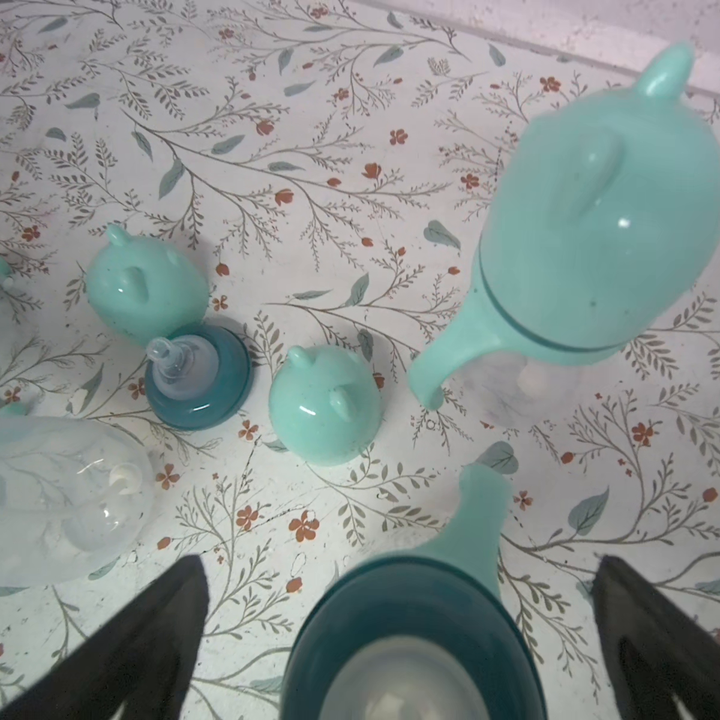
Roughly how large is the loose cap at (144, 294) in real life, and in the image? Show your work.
Real size ≈ 6.3 cm
Opposite edges: (125, 334), (170, 243)
Size in pixels = √((170 − 125)² + (334 − 243)²) = 102 px
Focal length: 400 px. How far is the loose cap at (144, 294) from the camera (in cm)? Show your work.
Distance from the camera = focal length × real size ÷ size in pixels = 400 × 6.3 ÷ 102 = 24.7 cm
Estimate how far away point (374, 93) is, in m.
0.367
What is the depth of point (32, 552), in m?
0.181
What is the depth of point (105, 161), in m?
0.346
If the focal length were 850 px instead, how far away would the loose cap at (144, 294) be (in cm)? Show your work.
Distance from the camera = focal length × real size ÷ size in pixels = 850 × 6.3 ÷ 102 = 52.5 cm
